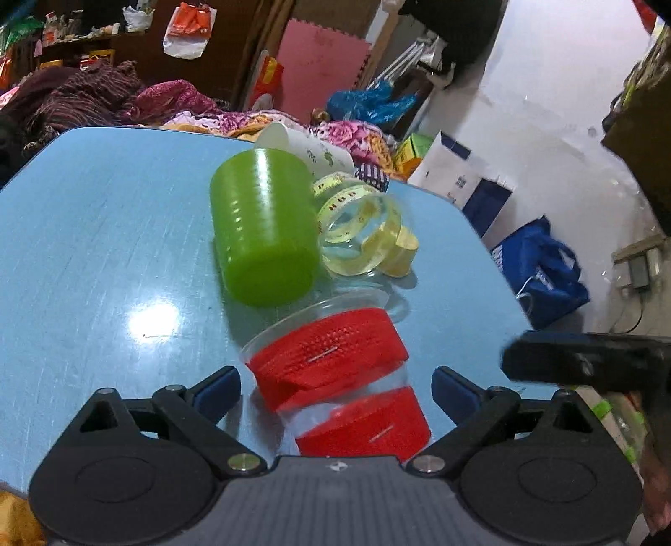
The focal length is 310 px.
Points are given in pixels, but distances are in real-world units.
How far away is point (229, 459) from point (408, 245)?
0.229 meters

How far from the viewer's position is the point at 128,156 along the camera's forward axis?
246 mm

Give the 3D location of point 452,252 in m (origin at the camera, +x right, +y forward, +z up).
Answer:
(0.136, 0.345, 0.055)

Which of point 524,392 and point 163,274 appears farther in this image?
point 524,392

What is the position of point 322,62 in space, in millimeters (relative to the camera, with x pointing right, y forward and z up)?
(-110, 2050, 1963)

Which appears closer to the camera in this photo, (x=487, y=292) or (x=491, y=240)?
(x=487, y=292)

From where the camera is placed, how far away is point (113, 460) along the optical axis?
0.167ft

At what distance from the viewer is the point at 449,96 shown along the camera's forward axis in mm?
1133

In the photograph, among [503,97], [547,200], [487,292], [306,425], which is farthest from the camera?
[503,97]

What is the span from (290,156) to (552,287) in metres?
0.628

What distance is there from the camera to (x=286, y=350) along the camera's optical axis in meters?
0.112

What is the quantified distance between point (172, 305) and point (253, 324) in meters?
0.052

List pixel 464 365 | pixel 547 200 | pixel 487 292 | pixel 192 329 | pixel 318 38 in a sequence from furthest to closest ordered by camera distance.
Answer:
pixel 318 38
pixel 547 200
pixel 487 292
pixel 464 365
pixel 192 329

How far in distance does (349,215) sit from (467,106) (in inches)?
47.73

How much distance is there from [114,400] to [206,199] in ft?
0.690

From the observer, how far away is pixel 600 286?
505 mm

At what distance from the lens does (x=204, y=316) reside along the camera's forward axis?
0.577 ft

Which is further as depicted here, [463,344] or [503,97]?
[503,97]

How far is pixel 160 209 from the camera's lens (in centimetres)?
21.7

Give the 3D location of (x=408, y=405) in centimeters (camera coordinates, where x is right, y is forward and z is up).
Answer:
(2.8, 11.4, -4.1)

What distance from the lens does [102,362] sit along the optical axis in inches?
5.15

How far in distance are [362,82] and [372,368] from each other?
281.9 cm

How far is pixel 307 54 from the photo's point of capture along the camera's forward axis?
1.972m
